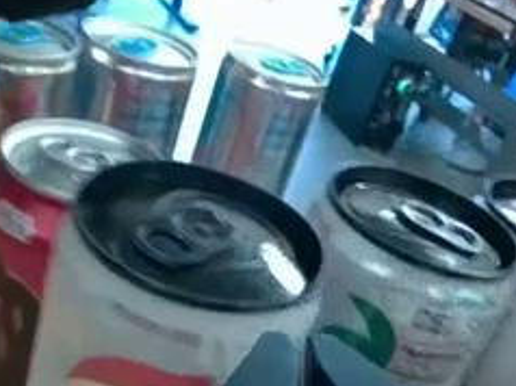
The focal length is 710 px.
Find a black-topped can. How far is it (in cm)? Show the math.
Position in the image: (417, 246)
Endpoints: (316, 216), (495, 329)
Span in pixels = sqrt((495 - 316)^2 + (329 - 216)^2) = 212 px
Real span: about 5.4 cm
Distance = focal length * real span / span in pixels = 710 * 5.4 / 212 = 18.1 cm
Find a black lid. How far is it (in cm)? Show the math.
Position in the image: (196, 235)
Endpoints: (79, 197), (318, 277)
Span in pixels = sqrt((318 - 79)^2 + (277 - 197)^2) = 252 px
Real span: about 5.1 cm
Distance = focal length * real span / span in pixels = 710 * 5.1 / 252 = 14.4 cm
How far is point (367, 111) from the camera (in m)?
3.574
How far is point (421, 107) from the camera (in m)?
3.649
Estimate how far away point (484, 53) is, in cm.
351.3
